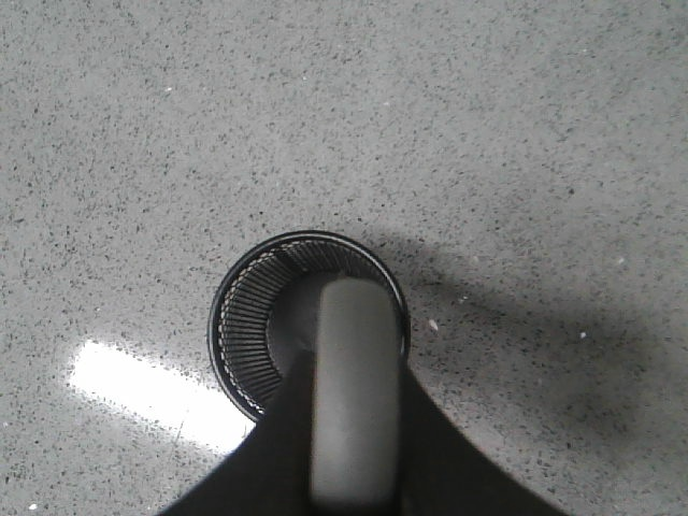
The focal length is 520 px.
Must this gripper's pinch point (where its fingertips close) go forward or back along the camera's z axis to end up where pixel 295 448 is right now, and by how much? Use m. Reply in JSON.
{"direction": "back", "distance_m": 0.041}

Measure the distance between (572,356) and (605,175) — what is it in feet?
0.369

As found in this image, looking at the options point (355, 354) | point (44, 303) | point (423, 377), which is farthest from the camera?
point (44, 303)

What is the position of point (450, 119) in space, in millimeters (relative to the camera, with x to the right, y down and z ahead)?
(66, -82, 340)

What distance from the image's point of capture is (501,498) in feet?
0.206

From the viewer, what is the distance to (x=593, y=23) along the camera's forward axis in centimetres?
34.7

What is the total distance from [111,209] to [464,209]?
227 millimetres

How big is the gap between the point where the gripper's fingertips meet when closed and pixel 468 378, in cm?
20.8

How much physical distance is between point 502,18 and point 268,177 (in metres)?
0.187

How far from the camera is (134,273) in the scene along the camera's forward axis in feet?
1.094

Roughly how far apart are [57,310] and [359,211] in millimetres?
199

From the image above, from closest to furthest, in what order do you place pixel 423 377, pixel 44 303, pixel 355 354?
pixel 355 354 < pixel 423 377 < pixel 44 303

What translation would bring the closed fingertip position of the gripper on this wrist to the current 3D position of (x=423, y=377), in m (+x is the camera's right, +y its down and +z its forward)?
(0.043, 0.045, 0.193)

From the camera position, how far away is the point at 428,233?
327 millimetres

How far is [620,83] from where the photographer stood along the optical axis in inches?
13.27

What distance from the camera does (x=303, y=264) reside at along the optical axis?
0.289 m

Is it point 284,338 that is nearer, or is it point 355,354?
point 355,354

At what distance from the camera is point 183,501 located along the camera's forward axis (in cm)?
6.4

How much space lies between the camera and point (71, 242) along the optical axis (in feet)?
1.116

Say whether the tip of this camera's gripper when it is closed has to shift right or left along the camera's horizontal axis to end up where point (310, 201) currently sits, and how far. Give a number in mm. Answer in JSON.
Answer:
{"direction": "left", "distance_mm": 25}

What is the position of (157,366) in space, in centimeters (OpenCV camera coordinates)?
(-11.6, 7.2, 32.1)

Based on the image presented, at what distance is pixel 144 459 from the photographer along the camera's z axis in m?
0.311

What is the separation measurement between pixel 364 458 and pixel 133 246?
307mm

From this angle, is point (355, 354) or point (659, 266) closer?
point (355, 354)

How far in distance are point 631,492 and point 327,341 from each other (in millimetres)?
294

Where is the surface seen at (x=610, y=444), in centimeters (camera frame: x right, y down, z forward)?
(14.6, 11.0, 29.6)

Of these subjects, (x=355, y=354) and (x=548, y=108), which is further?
(x=548, y=108)
